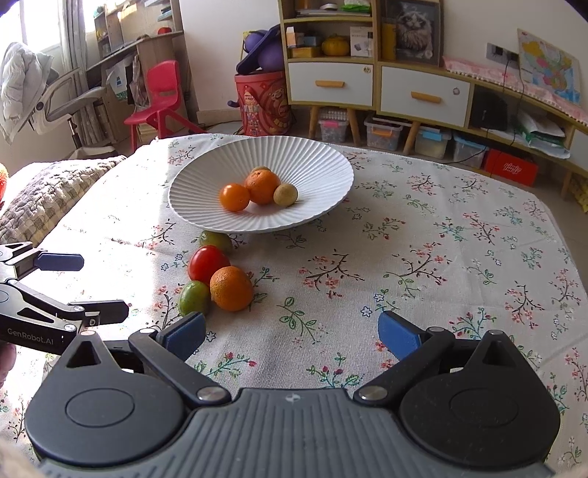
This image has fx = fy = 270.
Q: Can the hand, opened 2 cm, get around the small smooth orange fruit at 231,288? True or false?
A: False.
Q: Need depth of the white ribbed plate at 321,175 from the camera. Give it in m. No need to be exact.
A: 0.32 m.
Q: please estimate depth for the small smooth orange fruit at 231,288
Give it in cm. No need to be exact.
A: 20 cm.
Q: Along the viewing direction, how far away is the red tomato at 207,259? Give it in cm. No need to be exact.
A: 23 cm.
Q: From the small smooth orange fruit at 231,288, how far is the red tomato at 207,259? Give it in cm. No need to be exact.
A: 4 cm.
